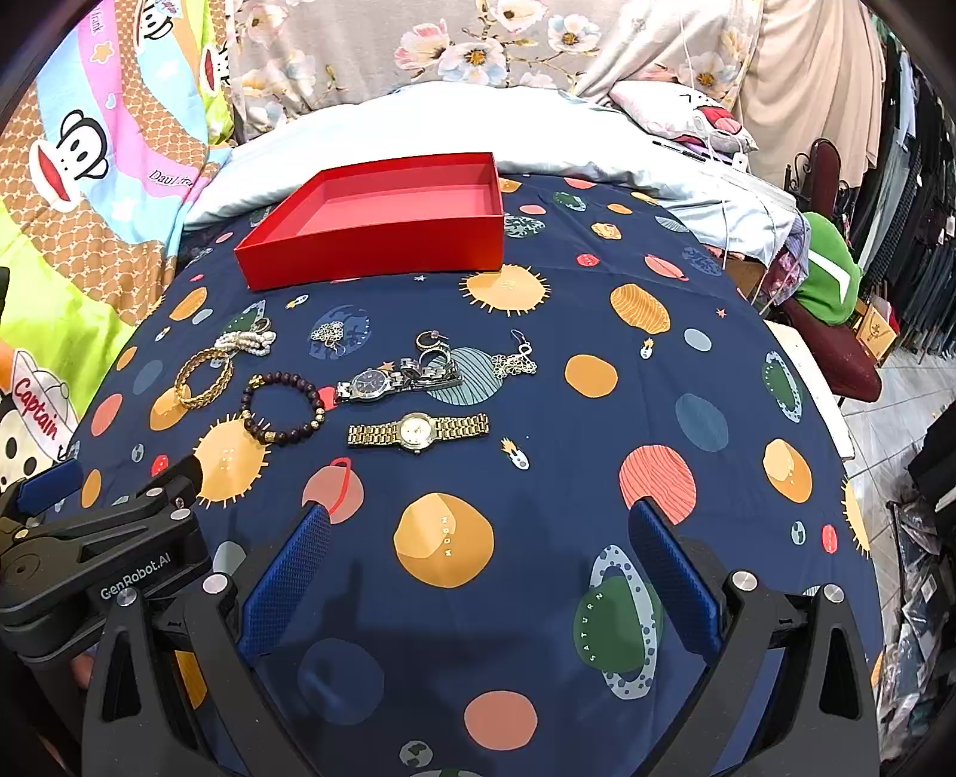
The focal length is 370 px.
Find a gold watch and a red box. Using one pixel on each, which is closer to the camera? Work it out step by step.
Gold watch: at (416, 430), depth ≈ 19.8 cm
Red box: at (350, 201), depth ≈ 42.4 cm
Comparison: 19.8 < 42.4
Closer to the camera: gold watch
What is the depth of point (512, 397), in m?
0.217
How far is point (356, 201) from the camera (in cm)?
42.1
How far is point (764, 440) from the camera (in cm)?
19.2
